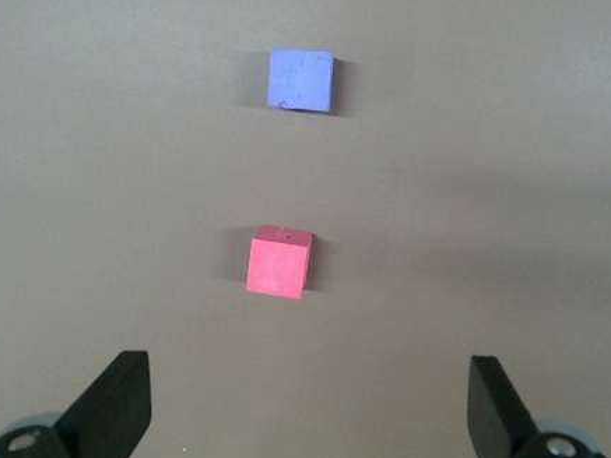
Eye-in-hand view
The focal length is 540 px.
Reading the photo as a north-up map, which of the pinkish-red cube seen at (278, 252) or the purple-blue cube seen at (301, 74) would you reach first when walking in from its northern edge? -> the purple-blue cube
If someone said the camera shows the pinkish-red cube seen at (278, 252) on the gripper's left, would you agree or disagree? -> agree
Using the usual image convention with the origin at the top-left corner, which has a smaller row index: the pinkish-red cube seen at (278, 252) or the purple-blue cube seen at (301, 74)? -> the purple-blue cube
